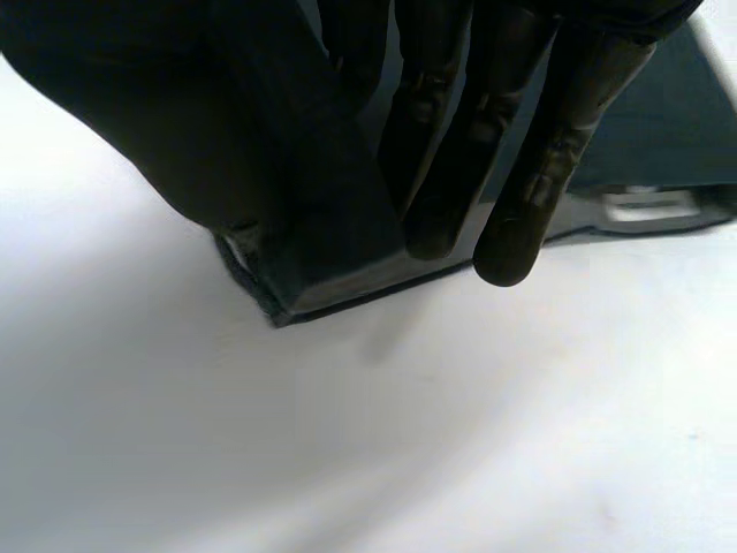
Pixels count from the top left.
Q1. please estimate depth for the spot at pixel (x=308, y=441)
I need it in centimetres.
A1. 19.8

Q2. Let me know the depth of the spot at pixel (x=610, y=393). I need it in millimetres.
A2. 226

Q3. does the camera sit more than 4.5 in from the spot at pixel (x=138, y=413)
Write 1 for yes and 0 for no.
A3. 1

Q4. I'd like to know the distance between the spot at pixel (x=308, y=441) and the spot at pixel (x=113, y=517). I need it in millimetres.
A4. 81

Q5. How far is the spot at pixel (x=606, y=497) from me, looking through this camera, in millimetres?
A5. 207

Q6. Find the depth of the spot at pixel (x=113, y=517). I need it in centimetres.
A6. 17.8

